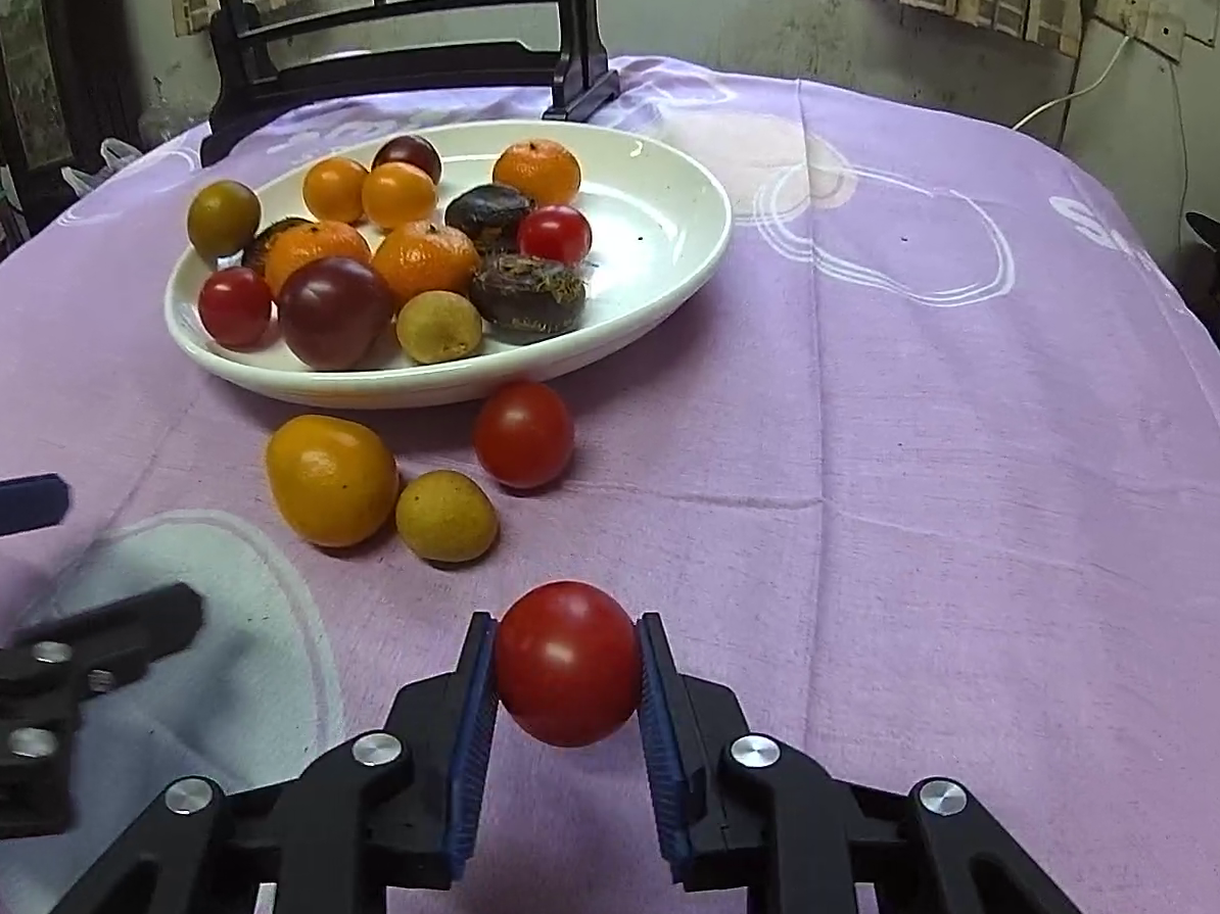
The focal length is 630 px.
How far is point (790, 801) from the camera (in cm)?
6.5
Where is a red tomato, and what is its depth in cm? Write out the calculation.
Location: (524, 434)
Opposite edges: (488, 399), (564, 475)
Span in pixels = √((564 - 488)² + (475 - 399)²) = 107 px
Actual span ≈ 3.2 cm
Distance from the camera = focal length · actual span / span in pixels = 630 · 3.2 / 107 = 18.8 cm
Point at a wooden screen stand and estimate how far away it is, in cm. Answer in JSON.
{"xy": [402, 53], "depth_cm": 43.4}
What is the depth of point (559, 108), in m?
0.39
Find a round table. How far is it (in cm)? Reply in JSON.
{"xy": [1025, 492], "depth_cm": 17.5}
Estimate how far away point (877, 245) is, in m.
0.27
